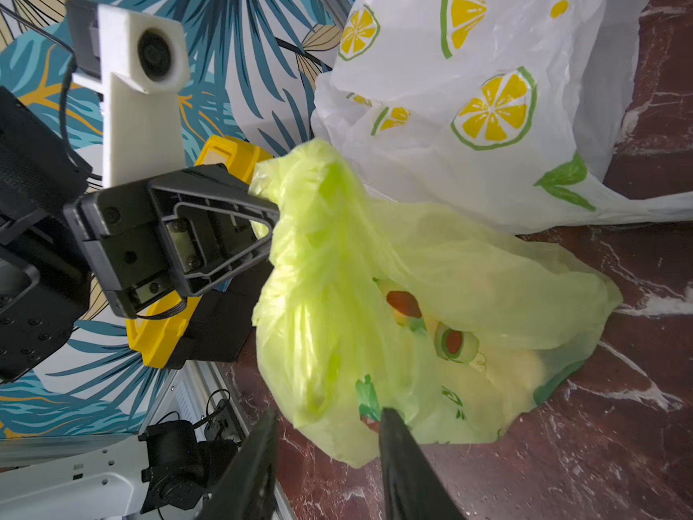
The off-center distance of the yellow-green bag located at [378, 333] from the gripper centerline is 2 cm right.
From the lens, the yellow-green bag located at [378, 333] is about 12 cm away.
